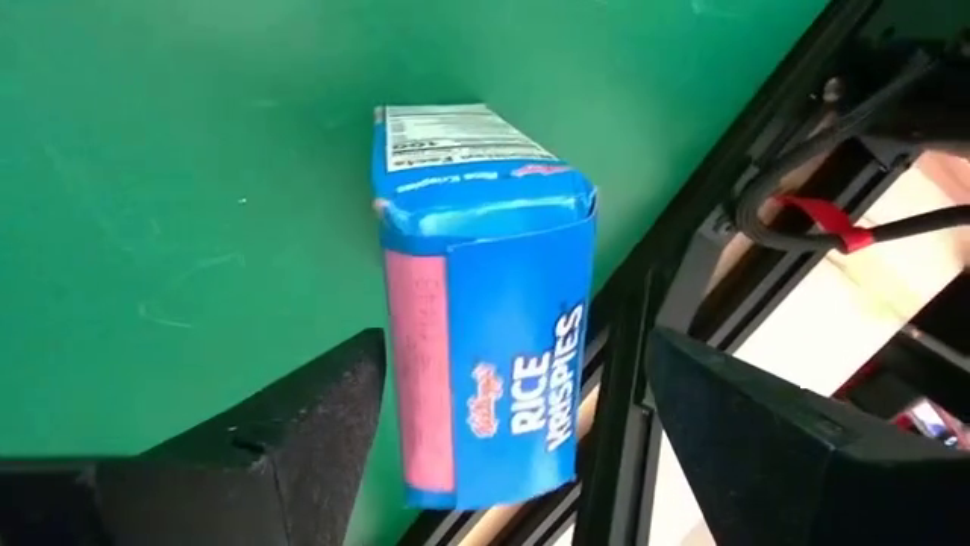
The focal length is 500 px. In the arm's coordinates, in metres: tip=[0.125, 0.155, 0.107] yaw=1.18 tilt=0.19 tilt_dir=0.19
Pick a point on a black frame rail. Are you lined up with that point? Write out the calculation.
Black frame rail: at (713, 228)
Going straight down, the gripper lands at: (527, 354)
Gap right in the image ≈ 0.103 m
Gap up in the image ≈ -0.020 m, after correcting for the viewing angle (in raw pixels, the point is above the landing spot)
Image right, in the arm's axes = (cos(yaw), sin(yaw)) = (cos(1.18), sin(1.18)) = (0.381, 0.925)
Image up, in the arm's axes = (-sin(yaw), cos(yaw)) = (-0.925, 0.381)
Move = gap right × image right + gap up × image up = 0.103 × (0.381, 0.925) + (-0.020) × (-0.925, 0.381) = (0.058, 0.088) m
New position = tip + move = (0.125, 0.155) + (0.058, 0.088) = (0.183, 0.243) m
Length of the move = √(0.058² + 0.088²) = 0.105 m
Lined up (within 0.02 m)? 0.105 ≥ 0.02, so no
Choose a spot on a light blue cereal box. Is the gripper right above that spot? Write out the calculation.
Light blue cereal box: at (485, 317)
Going straight down, the gripper lands at: (527, 354)
Gap right in the image ≈ -0.010 m
Gap up in the image ≈ 0.014 m
Image right, in the arm's axes = (cos(yaw), sin(yaw)) = (cos(1.18), sin(1.18)) = (0.381, 0.925)
Image up, in the arm's axes = (-sin(yaw), cos(yaw)) = (-0.925, 0.381)
Move = gap right × image right + gap up × image up = -0.010 × (0.381, 0.925) + 0.014 × (-0.925, 0.381) = (-0.017, -0.004) m
New position = tip + move = (0.125, 0.155) + (-0.017, -0.004) = (0.108, 0.151) m
Length of the move = √((-0.017)² + (-0.004)²) = 0.017 m
Lined up (within 0.02 m)? 0.017 < 0.02, so yes
